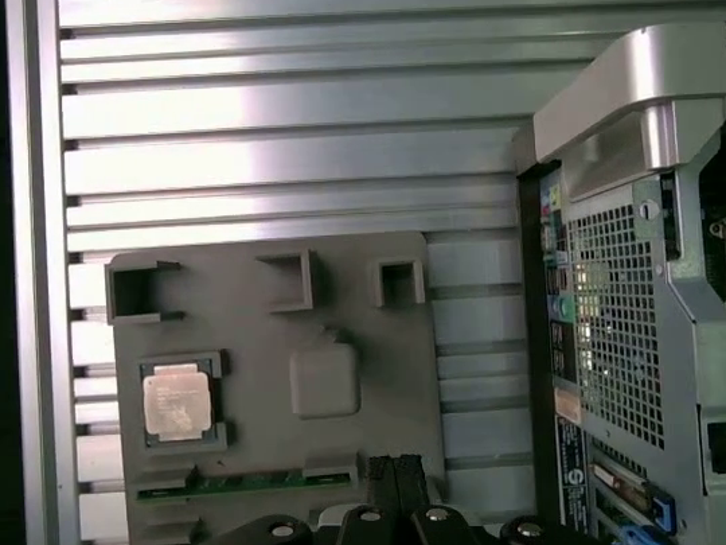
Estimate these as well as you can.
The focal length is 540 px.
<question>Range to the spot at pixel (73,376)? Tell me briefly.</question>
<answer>The spot at pixel (73,376) sits 36.9 cm from the camera.</answer>
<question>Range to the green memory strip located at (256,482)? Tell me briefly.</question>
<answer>The green memory strip located at (256,482) sits 34.9 cm from the camera.</answer>
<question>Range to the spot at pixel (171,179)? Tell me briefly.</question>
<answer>The spot at pixel (171,179) sits 37.2 cm from the camera.</answer>
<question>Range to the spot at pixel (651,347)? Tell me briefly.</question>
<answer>The spot at pixel (651,347) sits 23.6 cm from the camera.</answer>
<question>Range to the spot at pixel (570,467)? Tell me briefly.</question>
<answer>The spot at pixel (570,467) sits 35.5 cm from the camera.</answer>
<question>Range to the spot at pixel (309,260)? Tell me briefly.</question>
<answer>The spot at pixel (309,260) sits 33.3 cm from the camera.</answer>
